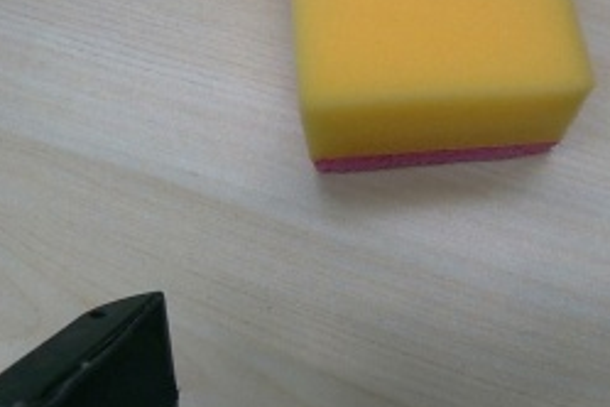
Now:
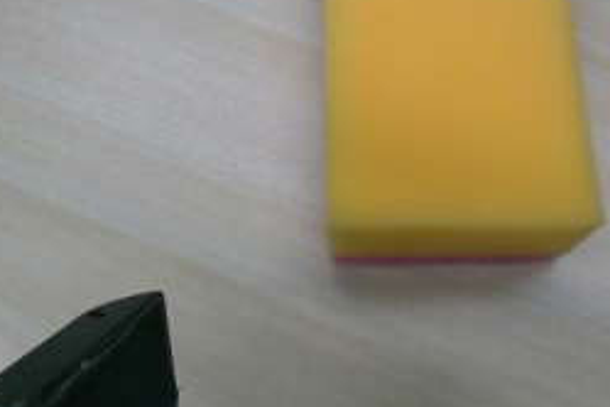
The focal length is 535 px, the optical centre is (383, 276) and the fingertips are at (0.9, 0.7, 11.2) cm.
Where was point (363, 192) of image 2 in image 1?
[336, 70]
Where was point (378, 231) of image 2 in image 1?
[356, 113]
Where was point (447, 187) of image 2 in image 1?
[425, 58]
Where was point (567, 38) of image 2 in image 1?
out of view
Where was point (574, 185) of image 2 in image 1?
[561, 41]
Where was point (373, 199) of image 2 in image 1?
[347, 76]
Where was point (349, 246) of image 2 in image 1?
[328, 138]
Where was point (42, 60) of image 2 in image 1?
out of view
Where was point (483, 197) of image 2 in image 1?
[465, 65]
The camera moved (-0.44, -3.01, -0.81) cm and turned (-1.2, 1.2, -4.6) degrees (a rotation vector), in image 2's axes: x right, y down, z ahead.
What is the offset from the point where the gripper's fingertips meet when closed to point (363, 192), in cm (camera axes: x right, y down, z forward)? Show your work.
Same point in image 1: (336, 70)
Lens distortion: small
With the camera's turn undone = (336, 70) rotated by (1.2, -1.2, 4.6) degrees = (342, 53)
Disparity in y = 53 - 192 = -139 px
Pixels from centre = 53 - 276 = -223 px
Depth = (focal length · move down - pixels from centre · move ahead) / disparity = (535 · (-3.01) - (-223) · (-0.81)) / (-139) = (-1610.35 - 180.63) / (-139) = -1790.98 / (-139) = 12.9 cm
Right of the camera = (x - centre x) · depth / focal length = (363 - 383) · 12.9 / 535 = -0.5 cm
Down from the camera = (y - centre y) · depth / focal length = (192 - 276) · 12.9 / 535 = -2.0 cm
Offset = (right, down, depth) - fingertips = (-0.5, -2.0, 12.9) - (0.9, 0.7, 11.2) = (-1.4, -2.7, 1.7) cm
Would closing now pinch that exact spot? no
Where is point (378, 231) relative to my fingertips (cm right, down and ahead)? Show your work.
Same point in image 1: (356, 113)
Lens distortion: small
With the camera's turn undone = (356, 113) rotated by (1.2, -1.2, 4.6) degrees = (358, 98)
Disparity in y = 98 - 231 = -133 px
Pixels from centre = 98 - 276 = -178 px
Depth = (focal length · move down - pixels from centre · move ahead) / disparity = (535 · (-3.01) - (-178) · (-0.81)) / (-133) = (-1610.35 - 144.18) / (-133) = -1754.53 / (-133) = 13.2 cm
Right of the camera = (x - centre x) · depth / focal length = (378 - 383) · 13.2 / 535 = -0.1 cm
Down from the camera = (y - centre y) · depth / focal length = (231 - 276) · 13.2 / 535 = -1.1 cm
Offset = (right, down, depth) - fingertips = (-0.1, -1.1, 13.2) - (0.9, 0.7, 11.2) = (-1.0, -1.8, 2.0) cm
Would closing now pinch that exact spot? no
